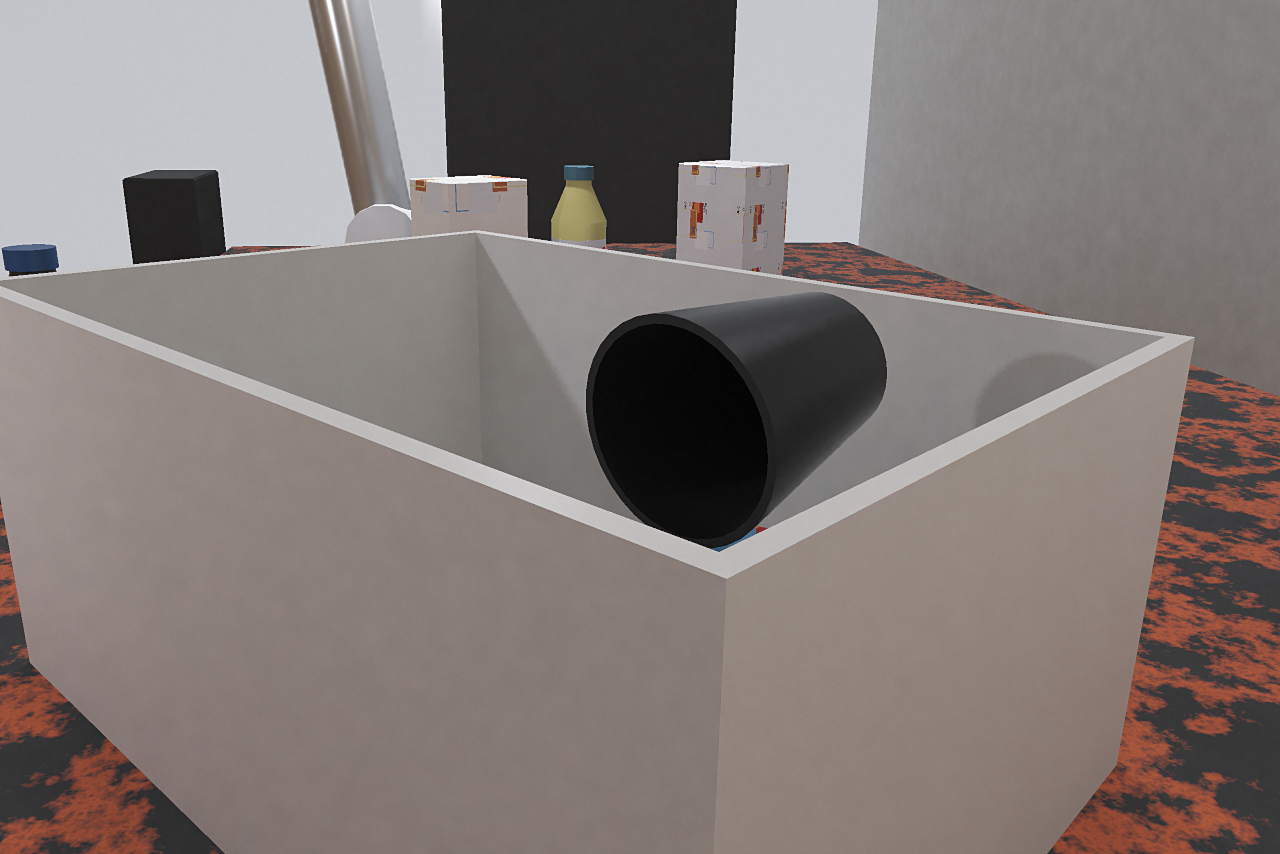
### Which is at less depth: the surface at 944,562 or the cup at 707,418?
the surface at 944,562

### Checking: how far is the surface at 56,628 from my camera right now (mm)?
423 millimetres

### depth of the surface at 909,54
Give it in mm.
4853 millimetres

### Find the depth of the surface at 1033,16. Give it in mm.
3860 millimetres

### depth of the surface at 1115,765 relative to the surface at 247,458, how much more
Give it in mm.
129 millimetres

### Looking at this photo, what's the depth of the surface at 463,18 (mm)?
2068 millimetres

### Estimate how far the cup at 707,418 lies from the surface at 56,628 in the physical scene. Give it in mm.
282 millimetres

